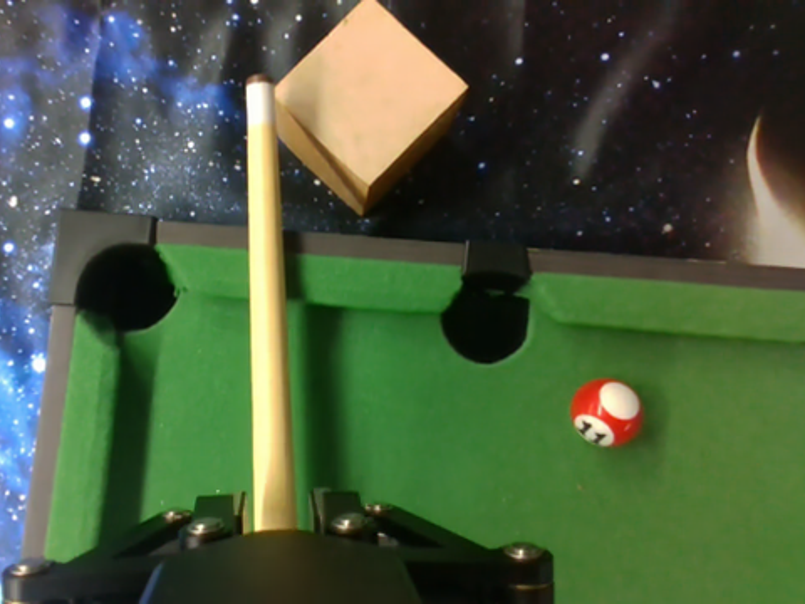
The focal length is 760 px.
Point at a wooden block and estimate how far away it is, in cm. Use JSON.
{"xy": [371, 98], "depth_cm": 30.7}
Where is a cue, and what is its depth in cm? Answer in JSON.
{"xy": [274, 326], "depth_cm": 23.5}
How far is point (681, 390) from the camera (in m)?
0.29
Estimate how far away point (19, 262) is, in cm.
36.4
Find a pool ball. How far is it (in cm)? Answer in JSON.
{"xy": [606, 408], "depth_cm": 27.3}
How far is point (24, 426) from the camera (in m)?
0.35
